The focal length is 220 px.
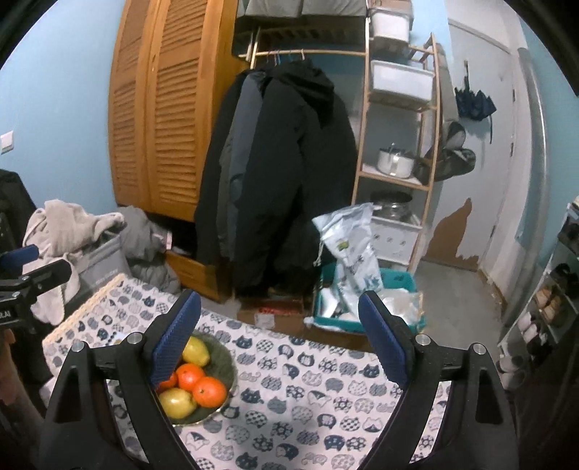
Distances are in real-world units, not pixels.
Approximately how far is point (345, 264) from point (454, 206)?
4.306ft

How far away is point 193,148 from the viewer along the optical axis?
29.09 inches

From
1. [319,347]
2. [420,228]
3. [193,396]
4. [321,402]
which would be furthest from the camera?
[420,228]

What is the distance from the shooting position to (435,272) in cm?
136.8

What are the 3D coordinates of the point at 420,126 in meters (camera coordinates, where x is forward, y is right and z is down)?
(0.803, 0.657, -0.501)

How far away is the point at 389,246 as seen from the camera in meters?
0.77

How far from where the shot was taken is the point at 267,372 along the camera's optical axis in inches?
15.36

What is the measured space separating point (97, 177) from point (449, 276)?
7.974 feet

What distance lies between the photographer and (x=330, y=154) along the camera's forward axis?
0.70m

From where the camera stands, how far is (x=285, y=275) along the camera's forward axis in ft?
2.59

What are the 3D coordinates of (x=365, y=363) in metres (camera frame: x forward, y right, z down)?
(0.411, 0.190, 0.288)

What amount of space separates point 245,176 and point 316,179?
0.21 m

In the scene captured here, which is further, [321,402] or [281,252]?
[281,252]

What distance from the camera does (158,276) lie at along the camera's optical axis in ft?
3.10

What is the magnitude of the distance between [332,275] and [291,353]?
14.89 inches

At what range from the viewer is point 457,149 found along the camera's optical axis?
1.978 feet

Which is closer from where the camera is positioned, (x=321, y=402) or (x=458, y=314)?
(x=321, y=402)

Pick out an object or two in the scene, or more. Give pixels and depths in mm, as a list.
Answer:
- bowl [223, 362]: 416 mm
